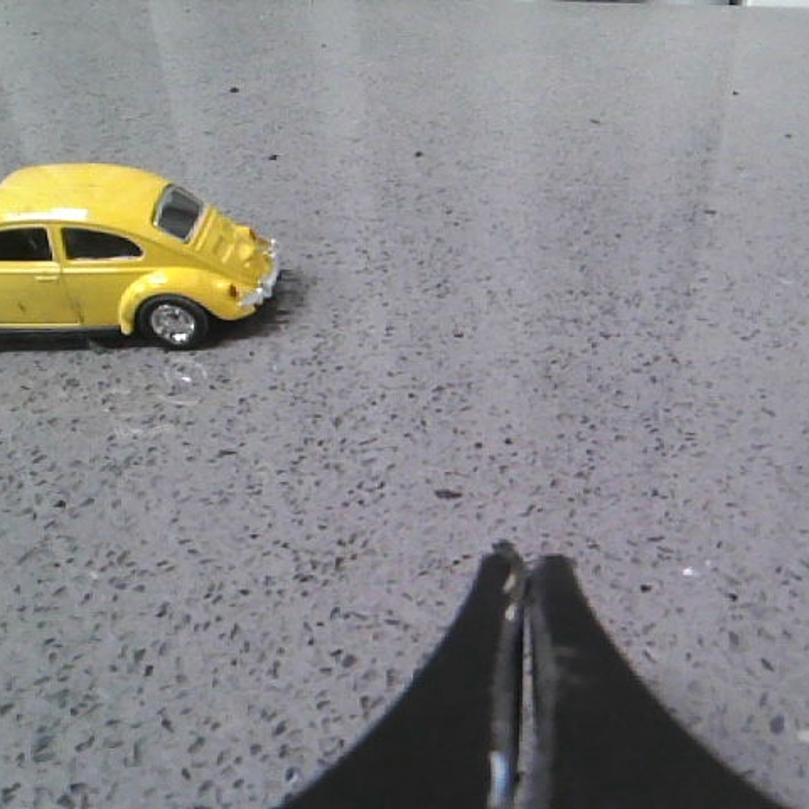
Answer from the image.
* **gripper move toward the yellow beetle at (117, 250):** left 4.3 in / up 1.1 in / forward 4.9 in
